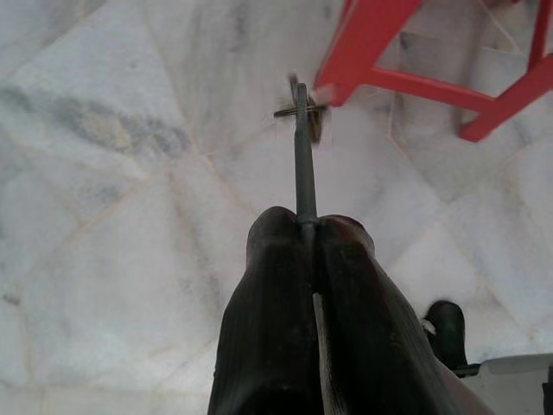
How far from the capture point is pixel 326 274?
71 mm

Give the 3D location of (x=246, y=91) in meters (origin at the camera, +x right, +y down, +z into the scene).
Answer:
(-0.063, -0.222, 0.666)

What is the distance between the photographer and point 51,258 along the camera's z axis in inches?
25.24

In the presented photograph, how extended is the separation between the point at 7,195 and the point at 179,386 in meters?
0.479

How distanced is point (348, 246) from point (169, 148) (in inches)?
24.98

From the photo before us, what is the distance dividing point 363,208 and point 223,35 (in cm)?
43.3

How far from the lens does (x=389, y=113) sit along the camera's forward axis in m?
0.668

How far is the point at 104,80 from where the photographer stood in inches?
26.18

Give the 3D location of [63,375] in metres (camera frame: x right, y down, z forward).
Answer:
(-0.392, 0.306, 0.625)

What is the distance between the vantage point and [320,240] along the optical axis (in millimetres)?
82

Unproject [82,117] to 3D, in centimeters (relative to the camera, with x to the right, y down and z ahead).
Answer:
(-37.6, -17.2, 65.9)

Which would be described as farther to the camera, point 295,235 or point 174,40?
point 174,40

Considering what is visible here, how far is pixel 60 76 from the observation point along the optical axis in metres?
0.665

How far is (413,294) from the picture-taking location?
638 millimetres

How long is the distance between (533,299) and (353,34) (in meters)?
0.580

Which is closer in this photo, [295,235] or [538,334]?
[295,235]

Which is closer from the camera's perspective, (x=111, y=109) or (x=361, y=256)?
(x=361, y=256)

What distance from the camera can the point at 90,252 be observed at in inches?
25.28

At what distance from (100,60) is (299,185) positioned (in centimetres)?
71.8

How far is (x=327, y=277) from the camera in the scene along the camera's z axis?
0.070 m

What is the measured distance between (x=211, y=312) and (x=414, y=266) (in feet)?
1.261
